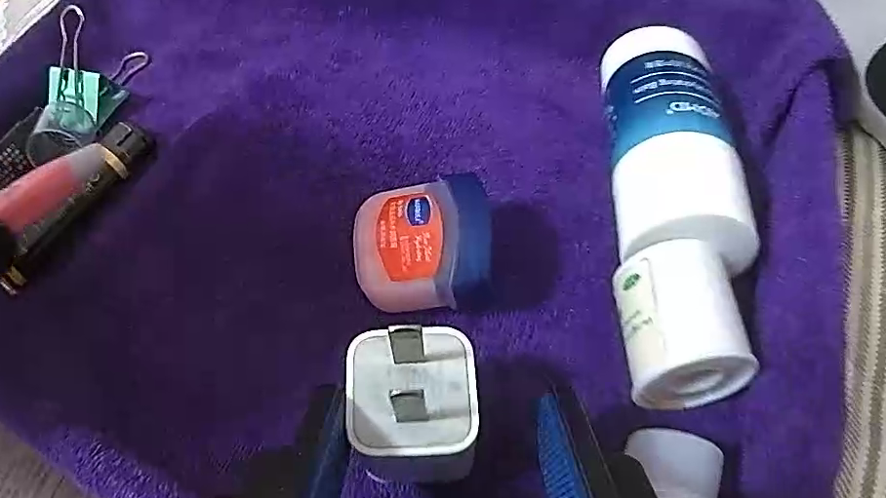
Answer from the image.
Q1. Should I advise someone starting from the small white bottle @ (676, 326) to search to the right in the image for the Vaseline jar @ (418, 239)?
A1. No

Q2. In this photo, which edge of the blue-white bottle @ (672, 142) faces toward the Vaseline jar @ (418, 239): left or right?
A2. Left

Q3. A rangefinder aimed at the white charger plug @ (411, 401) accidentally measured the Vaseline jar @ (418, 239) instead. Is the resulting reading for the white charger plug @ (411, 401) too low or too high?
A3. Too high

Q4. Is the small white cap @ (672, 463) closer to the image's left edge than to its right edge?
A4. No

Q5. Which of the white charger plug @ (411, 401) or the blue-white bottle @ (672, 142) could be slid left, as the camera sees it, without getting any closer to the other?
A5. The white charger plug

